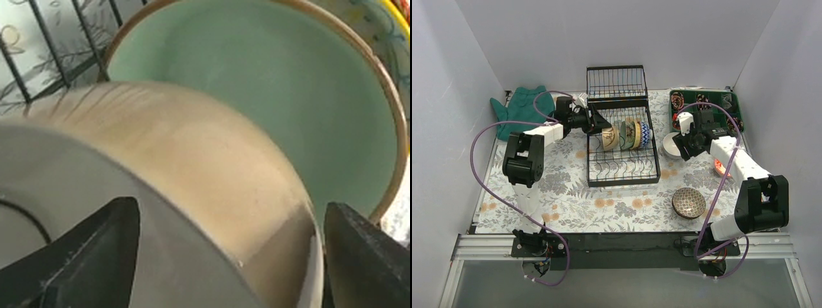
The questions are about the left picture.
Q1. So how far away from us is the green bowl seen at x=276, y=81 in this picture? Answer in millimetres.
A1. 207 millimetres

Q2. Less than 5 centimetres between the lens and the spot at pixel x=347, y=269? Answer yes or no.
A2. No

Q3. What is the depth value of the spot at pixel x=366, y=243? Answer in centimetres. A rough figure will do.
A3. 11 centimetres

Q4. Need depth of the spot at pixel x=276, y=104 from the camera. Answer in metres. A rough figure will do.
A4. 0.21 metres

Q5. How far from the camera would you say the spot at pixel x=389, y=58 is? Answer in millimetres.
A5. 212 millimetres

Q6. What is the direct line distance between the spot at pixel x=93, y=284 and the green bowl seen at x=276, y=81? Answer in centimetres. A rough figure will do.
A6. 12 centimetres

